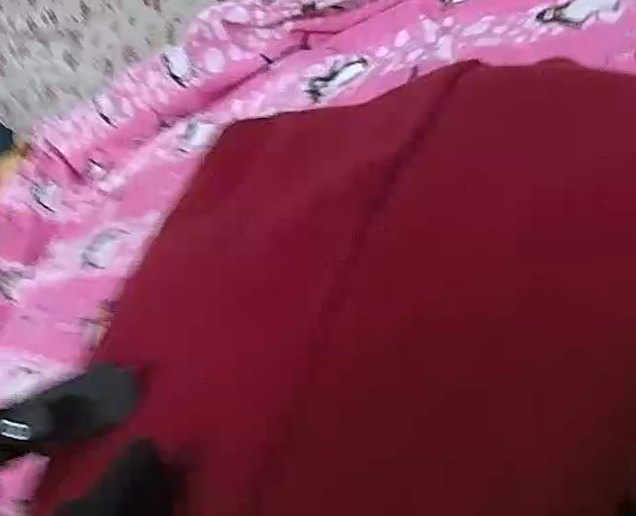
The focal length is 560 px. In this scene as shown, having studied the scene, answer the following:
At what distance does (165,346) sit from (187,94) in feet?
1.365

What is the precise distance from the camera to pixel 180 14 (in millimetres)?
531

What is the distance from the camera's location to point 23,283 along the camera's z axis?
2.251 feet

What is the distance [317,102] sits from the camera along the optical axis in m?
0.368

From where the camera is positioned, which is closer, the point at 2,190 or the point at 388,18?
the point at 388,18

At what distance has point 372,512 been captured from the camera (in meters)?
0.085

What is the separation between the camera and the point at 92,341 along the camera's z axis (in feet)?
1.089

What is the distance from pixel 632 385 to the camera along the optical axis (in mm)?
79

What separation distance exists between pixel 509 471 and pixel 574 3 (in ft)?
0.872

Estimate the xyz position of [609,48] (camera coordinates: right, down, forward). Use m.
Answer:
(0.118, -0.088, 0.194)

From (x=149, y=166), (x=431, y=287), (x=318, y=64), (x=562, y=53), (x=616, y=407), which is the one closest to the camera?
(x=616, y=407)

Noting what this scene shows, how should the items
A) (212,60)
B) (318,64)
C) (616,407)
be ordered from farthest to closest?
1. (212,60)
2. (318,64)
3. (616,407)

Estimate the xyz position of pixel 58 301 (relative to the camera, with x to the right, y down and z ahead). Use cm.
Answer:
(-21.9, 3.4, 43.3)

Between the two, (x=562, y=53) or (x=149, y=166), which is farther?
(x=149, y=166)

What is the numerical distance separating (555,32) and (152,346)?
0.228m

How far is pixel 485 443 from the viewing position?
83mm

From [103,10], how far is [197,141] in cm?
30.9

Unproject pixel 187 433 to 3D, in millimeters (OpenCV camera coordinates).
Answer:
(-31, 41, 124)

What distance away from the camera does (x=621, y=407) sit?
0.078 m

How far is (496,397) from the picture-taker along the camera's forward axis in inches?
3.39

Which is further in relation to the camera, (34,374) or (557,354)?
(34,374)

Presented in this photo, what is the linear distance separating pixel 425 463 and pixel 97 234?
47.1 cm

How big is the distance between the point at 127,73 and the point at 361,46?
13.06 inches
